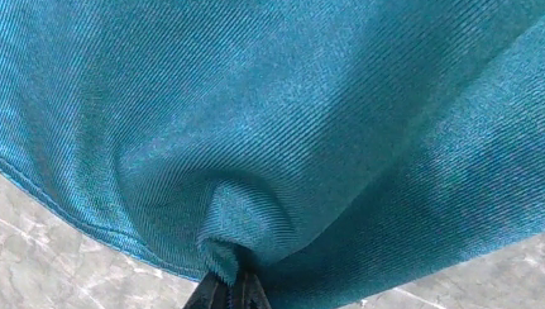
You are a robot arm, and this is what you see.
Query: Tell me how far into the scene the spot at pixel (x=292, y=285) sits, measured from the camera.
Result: 13.2 centimetres
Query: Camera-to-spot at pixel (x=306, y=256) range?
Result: 12.7 centimetres
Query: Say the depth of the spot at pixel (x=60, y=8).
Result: 11.4 centimetres
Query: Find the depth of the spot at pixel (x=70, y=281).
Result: 17.2 centimetres
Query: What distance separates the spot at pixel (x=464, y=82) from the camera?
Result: 10.2 centimetres
